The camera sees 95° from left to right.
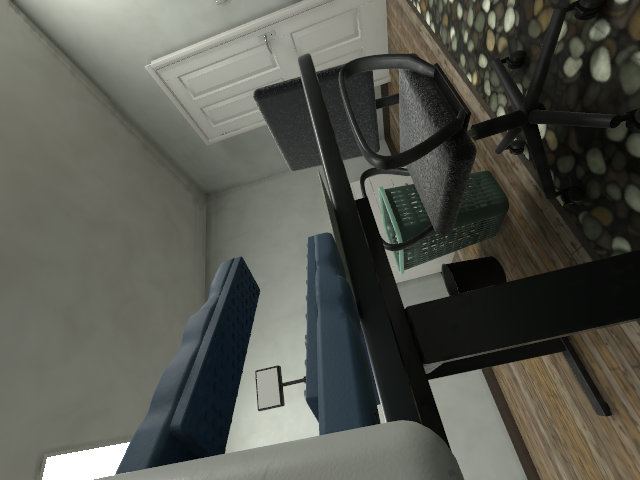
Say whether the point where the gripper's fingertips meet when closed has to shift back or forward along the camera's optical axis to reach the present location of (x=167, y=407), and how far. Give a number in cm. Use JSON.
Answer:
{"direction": "back", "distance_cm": 6.0}

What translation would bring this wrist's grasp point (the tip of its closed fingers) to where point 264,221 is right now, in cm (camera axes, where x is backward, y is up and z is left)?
(-348.2, 23.6, 68.4)

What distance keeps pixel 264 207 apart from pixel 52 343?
241.6cm

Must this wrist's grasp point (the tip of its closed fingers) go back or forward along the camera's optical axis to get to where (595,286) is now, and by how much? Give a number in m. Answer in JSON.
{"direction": "forward", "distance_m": 0.240}

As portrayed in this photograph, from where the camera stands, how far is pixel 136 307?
235.8cm

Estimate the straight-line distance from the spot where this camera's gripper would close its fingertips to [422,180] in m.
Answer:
0.977

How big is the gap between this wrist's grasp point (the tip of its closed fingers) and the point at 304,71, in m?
0.312

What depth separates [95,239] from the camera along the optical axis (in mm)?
2166

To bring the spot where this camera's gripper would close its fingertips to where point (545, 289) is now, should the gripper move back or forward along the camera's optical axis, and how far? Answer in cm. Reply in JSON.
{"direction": "forward", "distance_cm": 25.2}

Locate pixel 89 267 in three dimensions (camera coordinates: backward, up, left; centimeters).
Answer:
(-205.7, -19.3, 162.1)

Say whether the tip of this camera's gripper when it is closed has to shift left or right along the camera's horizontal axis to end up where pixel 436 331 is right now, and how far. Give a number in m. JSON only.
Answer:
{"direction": "right", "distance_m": 0.162}

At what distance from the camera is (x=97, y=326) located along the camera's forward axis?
1993 millimetres

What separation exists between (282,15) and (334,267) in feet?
9.282

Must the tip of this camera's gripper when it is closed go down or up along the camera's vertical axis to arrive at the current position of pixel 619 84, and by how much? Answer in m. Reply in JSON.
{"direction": "up", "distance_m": 0.402}

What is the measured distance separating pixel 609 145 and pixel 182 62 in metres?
2.852

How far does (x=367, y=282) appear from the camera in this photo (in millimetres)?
207

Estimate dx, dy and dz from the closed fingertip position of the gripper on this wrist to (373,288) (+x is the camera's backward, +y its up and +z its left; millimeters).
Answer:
(-67, -26, -40)

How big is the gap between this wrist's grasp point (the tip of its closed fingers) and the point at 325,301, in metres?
0.047

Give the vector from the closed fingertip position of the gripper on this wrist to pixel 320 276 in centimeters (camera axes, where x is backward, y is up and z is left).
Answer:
(3.3, -0.5, -0.3)

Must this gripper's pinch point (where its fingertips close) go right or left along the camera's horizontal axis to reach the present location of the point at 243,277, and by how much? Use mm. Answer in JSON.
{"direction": "left", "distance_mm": 31}
